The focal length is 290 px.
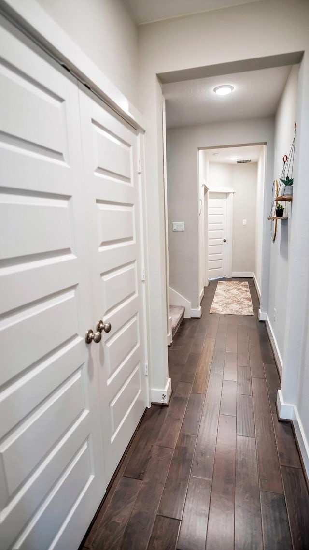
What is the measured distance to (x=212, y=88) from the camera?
2.63 metres

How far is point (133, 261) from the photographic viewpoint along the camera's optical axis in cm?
183

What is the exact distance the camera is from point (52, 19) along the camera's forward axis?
37.2 inches

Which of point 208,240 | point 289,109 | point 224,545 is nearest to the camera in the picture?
point 224,545

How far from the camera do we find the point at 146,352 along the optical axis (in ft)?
6.79

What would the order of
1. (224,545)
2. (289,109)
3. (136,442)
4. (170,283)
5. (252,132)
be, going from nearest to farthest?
(224,545), (136,442), (289,109), (252,132), (170,283)

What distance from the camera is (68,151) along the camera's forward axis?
107 centimetres

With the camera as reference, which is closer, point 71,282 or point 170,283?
point 71,282

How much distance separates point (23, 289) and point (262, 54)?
1815mm

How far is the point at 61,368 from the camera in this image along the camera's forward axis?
3.44ft

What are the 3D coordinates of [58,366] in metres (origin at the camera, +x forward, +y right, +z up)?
(1.03, -0.34, -0.33)

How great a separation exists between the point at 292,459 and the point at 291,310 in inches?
34.4

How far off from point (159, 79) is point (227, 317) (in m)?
3.17

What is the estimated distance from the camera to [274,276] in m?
3.23

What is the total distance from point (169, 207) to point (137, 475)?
319 centimetres

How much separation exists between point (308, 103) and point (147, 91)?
3.17ft

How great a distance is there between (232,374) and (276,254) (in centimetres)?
137

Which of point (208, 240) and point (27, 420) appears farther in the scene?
point (208, 240)

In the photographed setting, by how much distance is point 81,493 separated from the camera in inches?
48.4

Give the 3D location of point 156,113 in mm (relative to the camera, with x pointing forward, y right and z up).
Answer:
(1874, 14, 1051)

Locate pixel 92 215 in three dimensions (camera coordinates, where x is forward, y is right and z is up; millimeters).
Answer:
(1264, -272, 260)

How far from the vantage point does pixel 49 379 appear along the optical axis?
0.98 meters

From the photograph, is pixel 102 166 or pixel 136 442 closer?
pixel 102 166
